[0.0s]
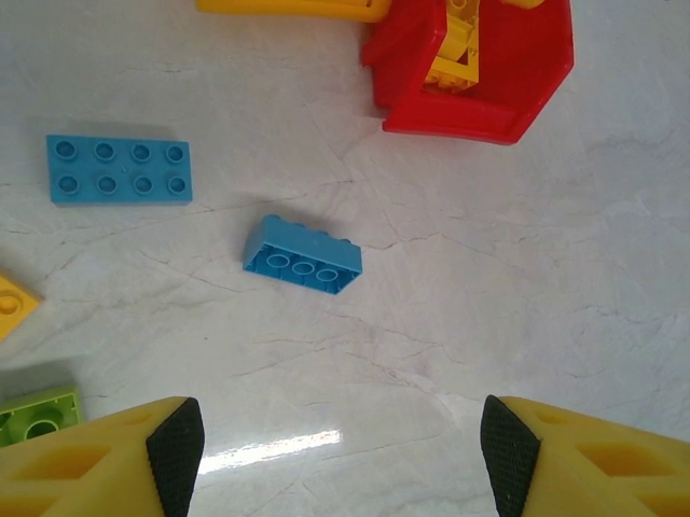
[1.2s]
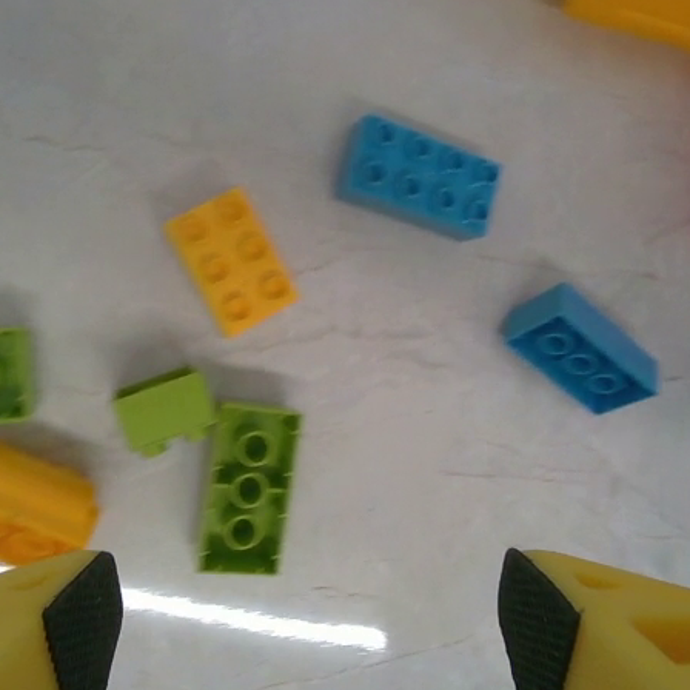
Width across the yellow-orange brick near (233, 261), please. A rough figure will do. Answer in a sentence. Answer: It's about 3 centimetres across.
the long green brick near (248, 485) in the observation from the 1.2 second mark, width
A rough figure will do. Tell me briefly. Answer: roughly 3 centimetres
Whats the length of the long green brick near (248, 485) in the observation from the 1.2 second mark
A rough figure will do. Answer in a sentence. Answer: It measures roughly 6 centimetres.
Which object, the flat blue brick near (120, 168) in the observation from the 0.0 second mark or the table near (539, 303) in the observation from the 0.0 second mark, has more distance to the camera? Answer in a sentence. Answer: It's the table.
